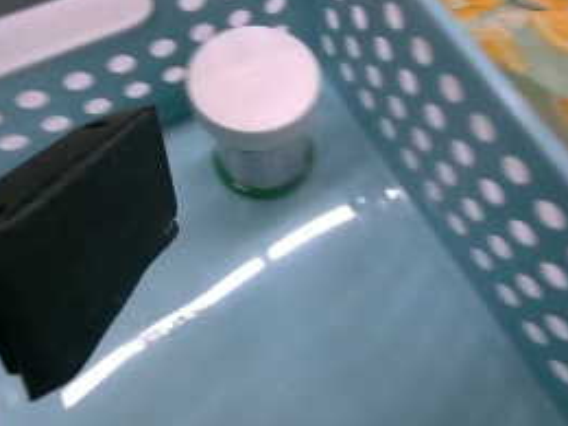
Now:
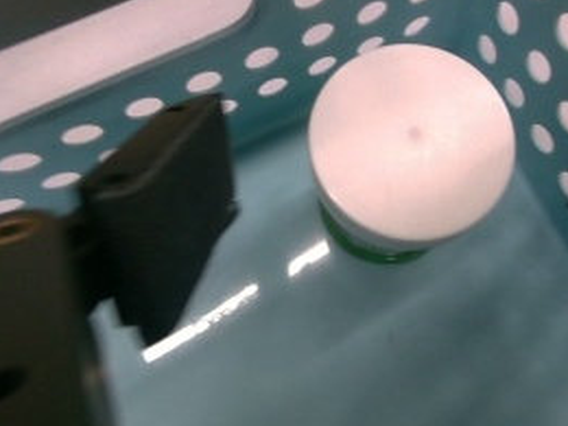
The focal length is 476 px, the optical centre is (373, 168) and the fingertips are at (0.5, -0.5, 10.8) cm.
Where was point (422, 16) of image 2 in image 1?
[279, 23]
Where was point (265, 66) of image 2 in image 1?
[166, 56]
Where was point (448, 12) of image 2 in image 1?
[298, 20]
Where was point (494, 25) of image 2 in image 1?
[326, 25]
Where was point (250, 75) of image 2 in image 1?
[155, 61]
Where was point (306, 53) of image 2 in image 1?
[194, 46]
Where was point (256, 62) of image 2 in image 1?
[159, 51]
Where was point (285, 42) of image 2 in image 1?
[177, 36]
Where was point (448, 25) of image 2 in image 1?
[301, 30]
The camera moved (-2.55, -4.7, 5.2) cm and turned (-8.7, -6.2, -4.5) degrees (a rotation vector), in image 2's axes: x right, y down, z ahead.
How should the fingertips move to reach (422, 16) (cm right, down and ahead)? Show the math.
In image 1: (279, 23)
Lens distortion: small
Without the rotation = (279, 23) rotated by (8.7, 6.2, 4.5) degrees = (343, -63)
Parallax in x = 343 - 422 = -79 px
Pixels from centre = 343 - 373 = -30 px
Depth = (focal length * move right - pixels from centre * move ahead) / parallax = (476 * (-2.55) - (-30) * 5.2) / (-79) = (-1213.8 - (-156)) / (-79) = -1057.8 / (-79) = 13.4 cm
Right of the camera = (x - centre x) * depth / focal length = (422 - 373) * 13.4 / 476 = 1.4 cm
Down from the camera = (y - centre y) * depth / focal length = (16 - 168) * 13.4 / 476 = -4.3 cm
From the fingertips = (right, down, depth) - fingertips = (1.4, -4.3, 13.4) - (0.5, -0.5, 10.8) = (0.9, -3.8, 2.6) cm
Between the fingers? no
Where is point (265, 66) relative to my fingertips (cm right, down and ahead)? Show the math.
In image 1: (166, 56)
Lens distortion: small
Without the rotation = (166, 56) rotated by (8.7, 6.2, 4.5) degrees = (228, -32)
Parallax in y = -32 - 66 = -98 px
Pixels from centre = -32 - 168 = -200 px
Depth = (focal length * move down - pixels from centre * move ahead) / parallax = (476 * (-4.7) - (-200) * 5.2) / (-98) = (-2237.2 - (-1040)) / (-98) = -1197.2 / (-98) = 12.2 cm
Right of the camera = (x - centre x) * depth / focal length = (265 - 373) * 12.2 / 476 = -2.8 cm
Down from the camera = (y - centre y) * depth / focal length = (66 - 168) * 12.2 / 476 = -2.6 cm
From the fingertips = (right, down, depth) - fingertips = (-2.8, -2.6, 12.2) - (0.5, -0.5, 10.8) = (-3.3, -2.1, 1.4) cm
Between the fingers? no
